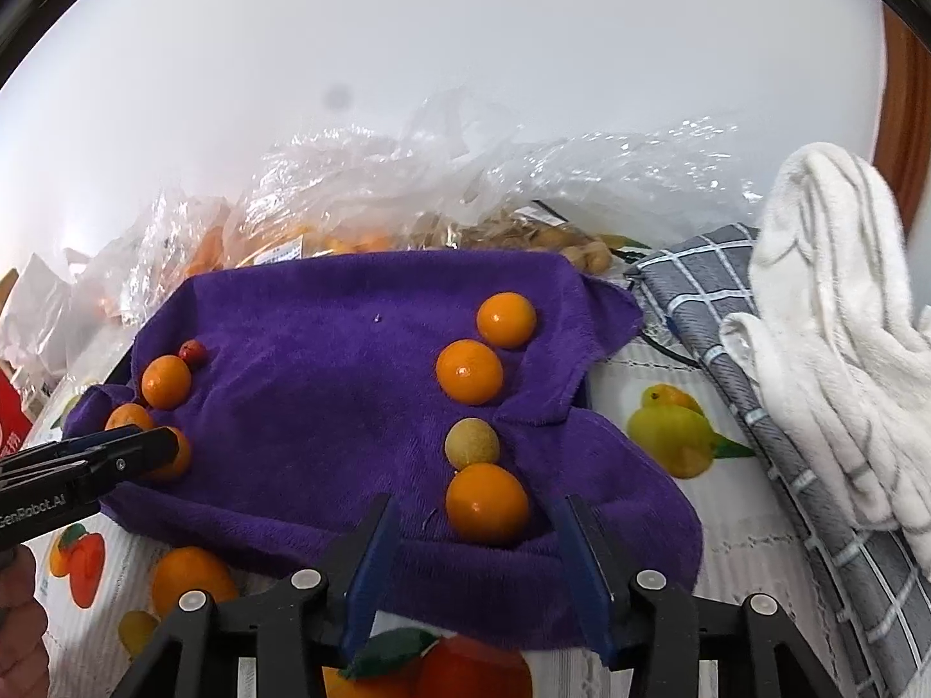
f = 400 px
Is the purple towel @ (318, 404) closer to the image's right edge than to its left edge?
No.
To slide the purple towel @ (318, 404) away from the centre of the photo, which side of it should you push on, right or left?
Right.
